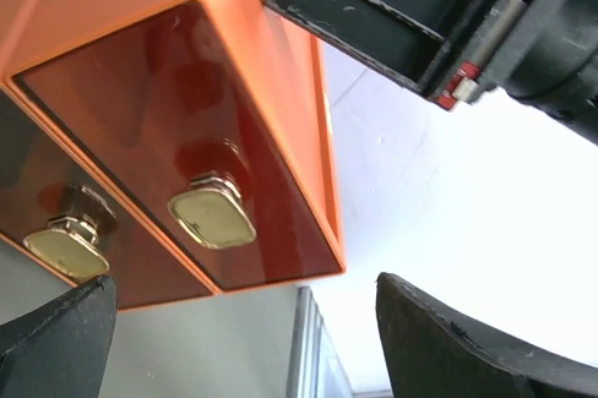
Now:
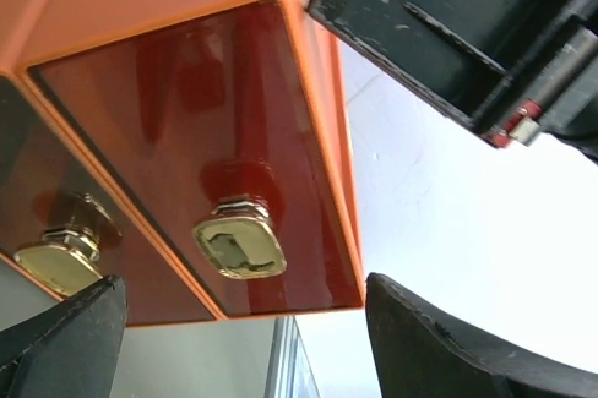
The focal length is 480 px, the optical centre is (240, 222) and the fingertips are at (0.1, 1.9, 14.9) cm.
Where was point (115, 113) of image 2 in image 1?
[92, 109]
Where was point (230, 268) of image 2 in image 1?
[207, 238]
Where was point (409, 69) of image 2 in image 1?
[359, 45]
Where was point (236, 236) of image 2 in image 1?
[206, 208]
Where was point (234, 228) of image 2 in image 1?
[203, 200]
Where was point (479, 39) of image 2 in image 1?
[421, 13]
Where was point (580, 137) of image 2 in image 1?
[533, 96]
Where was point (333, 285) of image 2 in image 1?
[309, 253]
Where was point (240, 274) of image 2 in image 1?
[216, 244]
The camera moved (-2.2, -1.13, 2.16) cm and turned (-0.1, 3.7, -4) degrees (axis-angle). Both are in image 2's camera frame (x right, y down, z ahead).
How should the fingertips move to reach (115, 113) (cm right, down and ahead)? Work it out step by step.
Same point in image 1: (92, 109)
Lens distortion: small
Without the rotation = (92, 109) rotated by (0.1, -3.7, 4) degrees = (66, 94)
Parallax in x = 66 − 115 = -49 px
Pixels from centre = 66 − 240 = -174 px
Depth = (focal length × move right − pixels from centre × move ahead) ÷ parallax = (480 × (-2.2) − (-174) × 2.16) ÷ (-49) = (-1056 − (-375.84)) ÷ (-49) = -680.16 ÷ (-49) = 13.9 cm
Right of the camera = (x − centre x) × depth ÷ focal length = (115 − 240) × 13.9 ÷ 480 = -3.6 cm
Down from the camera = (y − centre y) × depth ÷ focal length = (113 − 222) × 13.9 ÷ 480 = -3.2 cm
From the fingertips = (right, down, depth) − fingertips = (-3.6, -3.2, 13.9) − (0.1, 1.9, 14.9) = (-3.7, -5.1, -1.0) cm
If I closed now, would that point be between the fingertips? no
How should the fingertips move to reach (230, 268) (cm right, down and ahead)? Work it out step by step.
Same point in image 1: (207, 238)
Lens distortion: small
Without the rotation = (207, 238) rotated by (0.1, -3.7, 4) degrees = (175, 234)
Parallax in x = 175 − 230 = -55 px
Pixels from centre = 175 − 240 = -65 px
Depth = (focal length × move right − pixels from centre × move ahead) ÷ parallax = (480 × (-2.2) − (-65) × 2.16) ÷ (-55) = (-1056 − (-140.4)) ÷ (-55) = -915.6 ÷ (-55) = 16.6 cm
Right of the camera = (x − centre x) × depth ÷ focal length = (230 − 240) × 16.6 ÷ 480 = -0.3 cm
Down from the camera = (y − centre y) × depth ÷ focal length = (268 − 222) × 16.6 ÷ 480 = 1.6 cm
From the fingertips = (right, down, depth) − fingertips = (-0.3, 1.6, 16.6) − (0.1, 1.9, 14.9) = (-0.4, -0.3, 1.7) cm
If I closed now, would that point be between the fingertips? maybe
